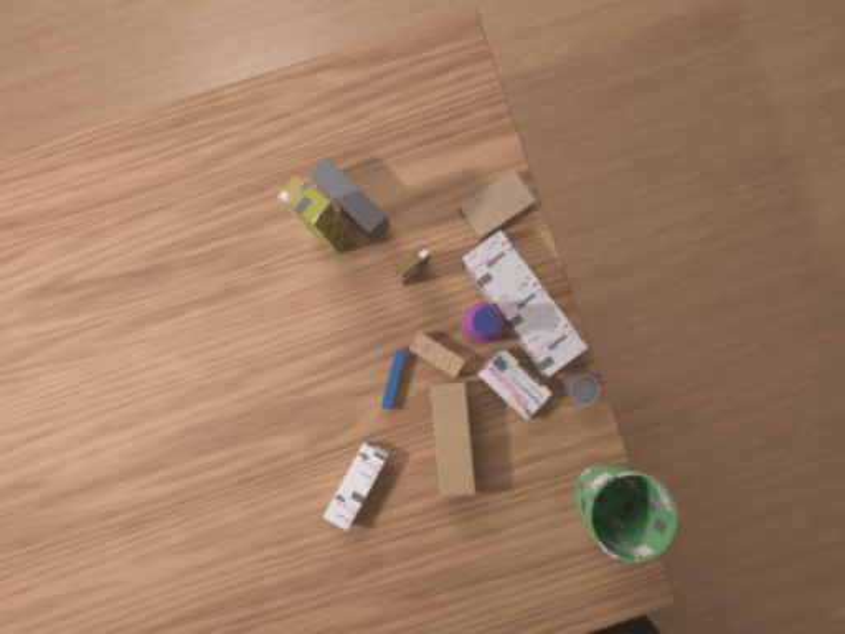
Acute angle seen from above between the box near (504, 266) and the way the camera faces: 33°
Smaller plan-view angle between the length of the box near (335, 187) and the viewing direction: 43°
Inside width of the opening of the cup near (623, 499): 0.09 m
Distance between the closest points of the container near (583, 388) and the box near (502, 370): 0.02 m
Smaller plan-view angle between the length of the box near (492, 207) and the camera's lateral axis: 33°
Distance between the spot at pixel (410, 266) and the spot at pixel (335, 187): 0.14 m
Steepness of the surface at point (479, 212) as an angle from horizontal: 0°
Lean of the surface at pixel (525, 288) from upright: 90°
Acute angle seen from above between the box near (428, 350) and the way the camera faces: 56°
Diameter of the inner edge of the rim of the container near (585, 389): 0.03 m
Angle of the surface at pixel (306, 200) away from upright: 90°
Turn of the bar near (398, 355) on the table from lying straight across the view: 75°
